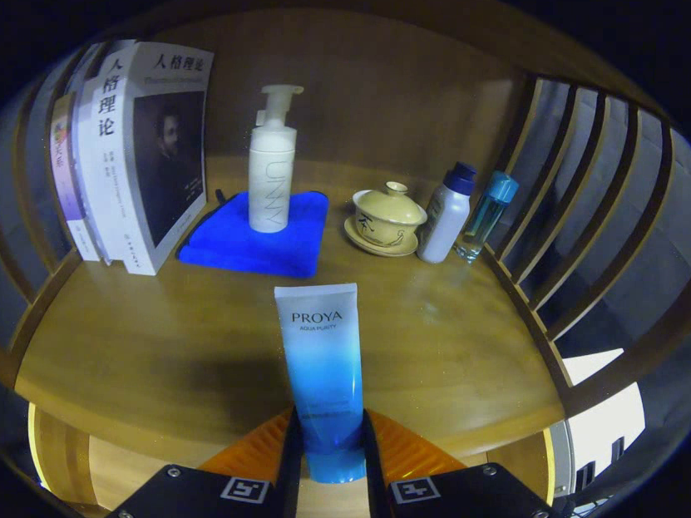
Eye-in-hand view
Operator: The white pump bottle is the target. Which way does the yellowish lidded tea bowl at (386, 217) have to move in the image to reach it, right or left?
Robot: Left
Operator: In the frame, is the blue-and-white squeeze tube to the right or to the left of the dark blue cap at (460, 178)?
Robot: Left
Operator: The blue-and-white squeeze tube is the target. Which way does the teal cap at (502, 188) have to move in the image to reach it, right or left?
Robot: Left
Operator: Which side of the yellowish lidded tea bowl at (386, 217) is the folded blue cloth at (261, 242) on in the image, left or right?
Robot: Left
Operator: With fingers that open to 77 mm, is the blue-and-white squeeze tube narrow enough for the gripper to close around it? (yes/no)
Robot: Yes
